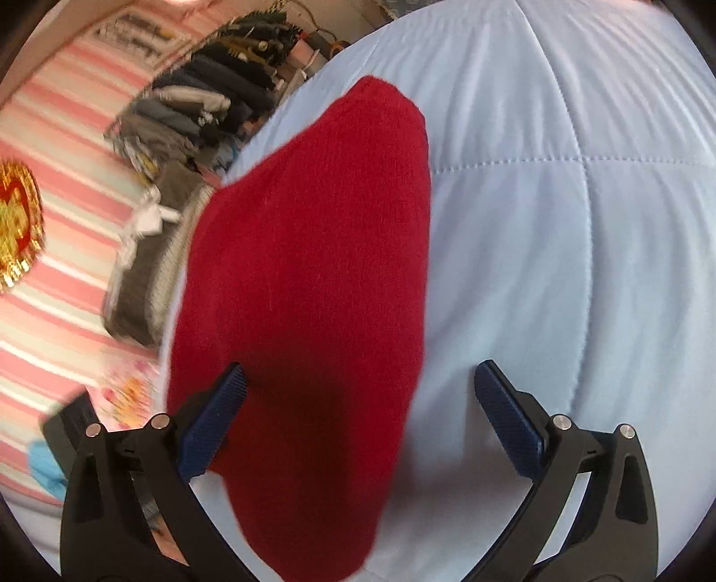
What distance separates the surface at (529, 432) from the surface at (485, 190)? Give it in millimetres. Roughly 128 mm in a straight line.
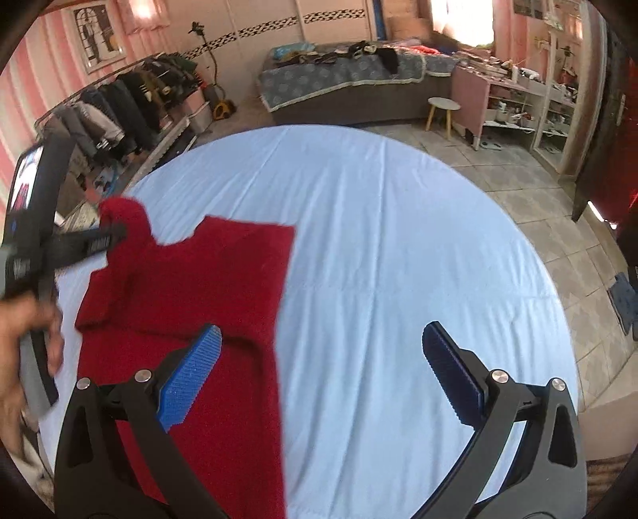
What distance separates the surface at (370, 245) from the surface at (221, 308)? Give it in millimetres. Roughly 202 mm in a straight line.
